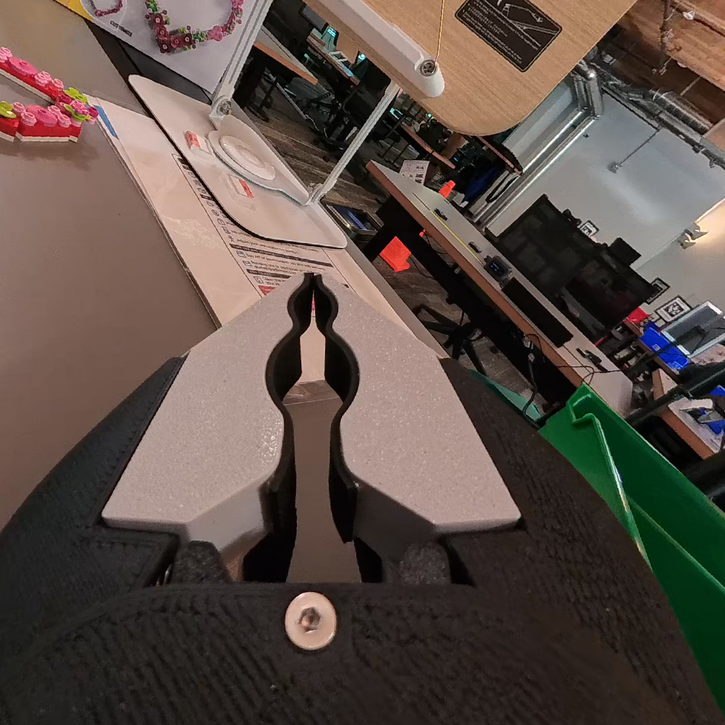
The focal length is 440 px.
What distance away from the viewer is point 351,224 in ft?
6.598

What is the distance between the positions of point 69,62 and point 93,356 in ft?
1.009

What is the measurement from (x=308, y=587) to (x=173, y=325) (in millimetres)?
185

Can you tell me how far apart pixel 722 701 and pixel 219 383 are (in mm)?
324

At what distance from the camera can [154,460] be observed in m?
0.072

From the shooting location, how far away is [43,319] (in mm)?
163

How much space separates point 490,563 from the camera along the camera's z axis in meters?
0.065

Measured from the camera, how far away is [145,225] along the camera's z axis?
24.4 centimetres

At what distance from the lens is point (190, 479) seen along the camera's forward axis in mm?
70

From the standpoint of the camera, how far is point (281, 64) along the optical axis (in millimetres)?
2408

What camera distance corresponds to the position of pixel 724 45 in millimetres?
5105

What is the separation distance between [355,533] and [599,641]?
0.118 feet

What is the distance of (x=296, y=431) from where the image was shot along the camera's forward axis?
226mm

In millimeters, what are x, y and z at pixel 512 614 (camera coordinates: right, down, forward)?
(16, 28, 57)

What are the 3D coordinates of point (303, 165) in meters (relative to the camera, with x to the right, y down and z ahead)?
(-0.536, -1.658, 3.462)

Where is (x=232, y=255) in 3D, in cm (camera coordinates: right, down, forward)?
(-9.3, -7.5, 28.7)
